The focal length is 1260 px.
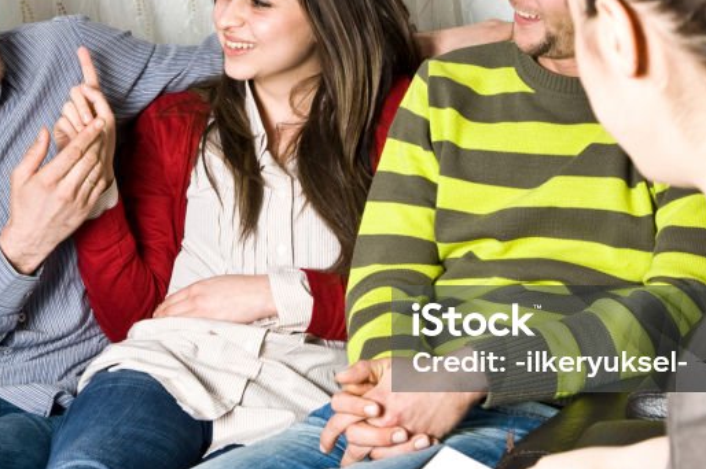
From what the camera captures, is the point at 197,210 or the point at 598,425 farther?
the point at 197,210

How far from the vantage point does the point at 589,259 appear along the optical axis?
1681mm

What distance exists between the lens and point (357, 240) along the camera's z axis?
1.78 meters

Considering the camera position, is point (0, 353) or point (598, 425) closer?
point (598, 425)

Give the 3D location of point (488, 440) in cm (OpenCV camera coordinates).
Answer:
(17, 26, 162)

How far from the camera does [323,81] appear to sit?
2.04 metres

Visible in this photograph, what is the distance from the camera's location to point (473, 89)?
179 cm

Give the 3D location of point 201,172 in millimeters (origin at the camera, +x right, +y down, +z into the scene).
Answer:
(-247, -102, 2043)

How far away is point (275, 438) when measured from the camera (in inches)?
68.6

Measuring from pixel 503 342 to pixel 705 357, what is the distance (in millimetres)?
724

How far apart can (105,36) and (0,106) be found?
222mm

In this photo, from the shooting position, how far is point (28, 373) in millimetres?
2031

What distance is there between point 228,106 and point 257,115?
0.17 feet

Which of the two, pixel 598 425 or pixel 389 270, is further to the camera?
pixel 389 270

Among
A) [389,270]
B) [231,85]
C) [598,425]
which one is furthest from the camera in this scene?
[231,85]

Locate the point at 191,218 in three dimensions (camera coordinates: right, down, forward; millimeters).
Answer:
(-263, -26, 2049)

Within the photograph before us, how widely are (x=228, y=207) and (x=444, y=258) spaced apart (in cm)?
40

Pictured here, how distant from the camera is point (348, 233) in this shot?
1.94m

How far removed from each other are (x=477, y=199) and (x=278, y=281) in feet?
1.11

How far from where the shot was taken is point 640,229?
1672 millimetres

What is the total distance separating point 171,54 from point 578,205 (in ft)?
2.78

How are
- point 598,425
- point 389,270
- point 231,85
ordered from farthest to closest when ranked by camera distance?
point 231,85 > point 389,270 > point 598,425

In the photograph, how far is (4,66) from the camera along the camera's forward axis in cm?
209
